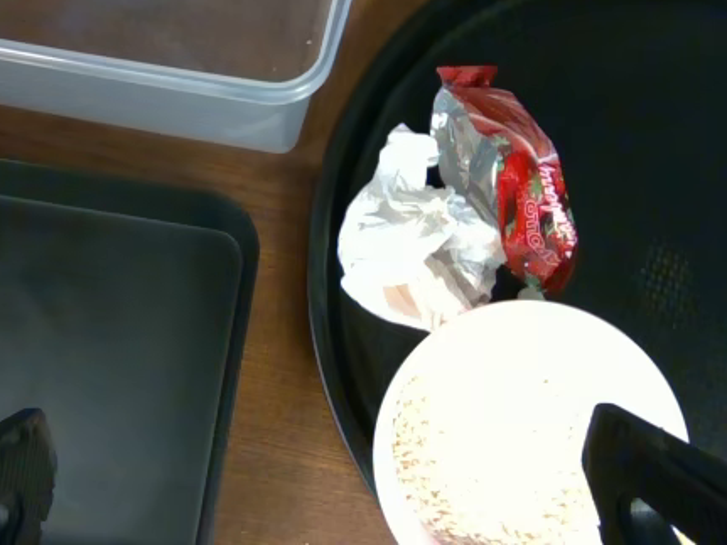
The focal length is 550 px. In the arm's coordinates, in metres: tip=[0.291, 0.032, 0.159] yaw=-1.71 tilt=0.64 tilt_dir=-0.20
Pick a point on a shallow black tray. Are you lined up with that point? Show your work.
Shallow black tray: pixel (672, 46)
Spot straight below the gripper: (303, 377)
Gap right in the picture ≈ 0.199 m
Gap up in the picture ≈ 0.177 m
Picture right, in the arm's axes = (cos(yaw), sin(yaw)) = (cos(-1.71), sin(-1.71)) = (-0.139, -0.990)
Picture up, in the arm's axes = (-sin(yaw), cos(yaw)) = (0.990, -0.139)
Move = gap right · picture right + gap up · picture up = 0.199 · (-0.139, -0.990) + 0.177 · (0.990, -0.139) = (0.148, -0.222) m
Target = tip + move = (0.291, 0.032) + (0.148, -0.222) = (0.439, -0.190) m
Distance to move = √(0.148² + (-0.222)²) = 0.267 m
Lined up (within 0.02 m)? 0.267 ≥ 0.02, so no
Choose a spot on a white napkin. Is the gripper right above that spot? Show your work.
White napkin: pixel (420, 255)
Spot straight below the gripper: (303, 377)
Gap right in the picture ≈ 0.049 m
Gap up in the picture ≈ 0.053 m
Picture right, in the arm's axes = (cos(yaw), sin(yaw)) = (cos(-1.71), sin(-1.71)) = (-0.139, -0.990)
Picture up, in the arm's axes = (-sin(yaw), cos(yaw)) = (0.990, -0.139)
Move = gap right · picture right + gap up · picture up = 0.049 · (-0.139, -0.990) + 0.053 · (0.990, -0.139) = (0.046, -0.056) m
Target = tip + move = (0.291, 0.032) + (0.046, -0.056) = (0.337, -0.024) m
Distance to move = √(0.046² + (-0.056)²) = 0.072 m
Lined up (within 0.02 m)? 0.072 ≥ 0.02, so no
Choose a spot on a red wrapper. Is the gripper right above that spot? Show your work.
Red wrapper: pixel (533, 215)
Spot straight below the gripper: (303, 377)
Gap right in the picture ≈ 0.098 m
Gap up in the picture ≈ 0.071 m
Picture right, in the arm's axes = (cos(yaw), sin(yaw)) = (cos(-1.71), sin(-1.71)) = (-0.139, -0.990)
Picture up, in the arm's axes = (-sin(yaw), cos(yaw)) = (0.990, -0.139)
Move = gap right · picture right + gap up · picture up = 0.098 · (-0.139, -0.990) + 0.071 · (0.990, -0.139) = (0.057, -0.107) m
Target = tip + move = (0.291, 0.032) + (0.057, -0.107) = (0.348, -0.075) m
Distance to move = √(0.057² + (-0.107)²) = 0.121 m
Lined up (within 0.02 m)? 0.121 ≥ 0.02, so no
